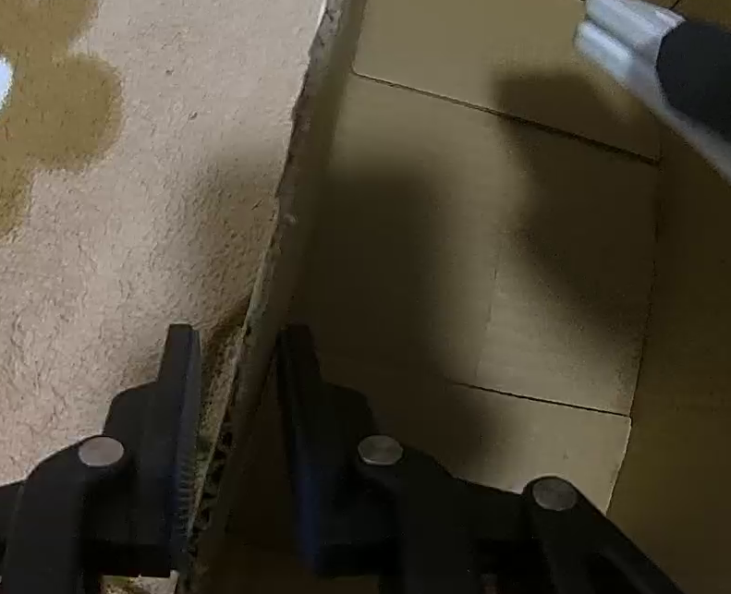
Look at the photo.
[request] Estimate the distance from the camera to the point at (616,167).
A. 0.204 metres B. 0.368 metres
[reply] A
[request] What distance separates the point at (12,228) from the camera?
A. 0.169 metres B. 0.106 metres
[reply] A
[request] how far is the point at (12,228) from the point at (29,131) in real life
A. 0.024 metres B. 0.060 metres C. 0.038 metres
[reply] C
[request] How far off is the point at (48,13) from the point at (616,167)?
A. 0.116 metres B. 0.235 metres C. 0.971 metres D. 0.478 metres
[reply] B
[request] ok so the point at (521,523) and the point at (43,248), which one is further away from the camera in this shot
A. the point at (521,523) B. the point at (43,248)
[reply] B
[request] Camera-to-point at (48,13) range?
A. 0.379 metres B. 0.182 metres C. 0.087 metres D. 0.791 metres
[reply] B
[request] Tell me the distance from the viewpoint to the point at (29,131).
A. 0.099 metres B. 0.309 metres C. 0.175 metres D. 0.546 metres
[reply] C
[request] How much distance separates the camera from the point at (568,155)?
A. 0.305 metres B. 0.202 metres
[reply] B
